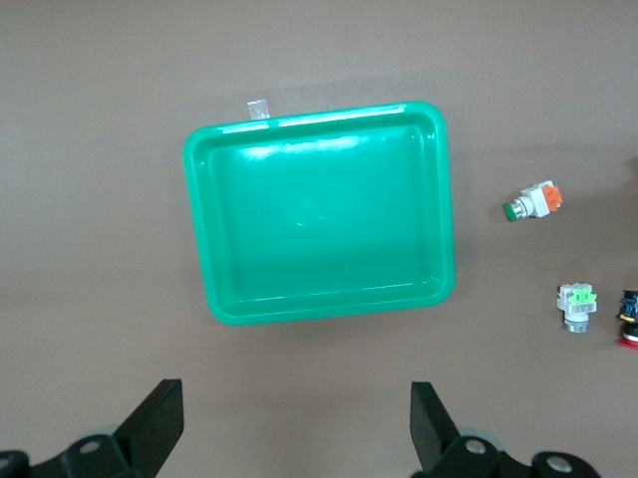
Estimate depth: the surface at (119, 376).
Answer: Around 0.579 m
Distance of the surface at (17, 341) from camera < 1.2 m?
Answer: Yes
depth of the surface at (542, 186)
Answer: Around 0.494 m
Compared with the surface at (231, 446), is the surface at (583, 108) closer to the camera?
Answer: Yes
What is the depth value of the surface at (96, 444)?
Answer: Around 0.105 m
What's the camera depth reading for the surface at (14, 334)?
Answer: Around 0.569 m
